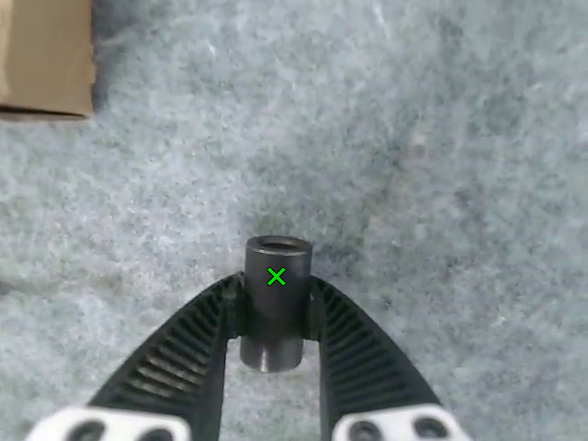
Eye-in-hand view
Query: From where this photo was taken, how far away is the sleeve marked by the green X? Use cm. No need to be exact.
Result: 11 cm
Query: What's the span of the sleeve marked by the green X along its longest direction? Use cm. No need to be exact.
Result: 4 cm
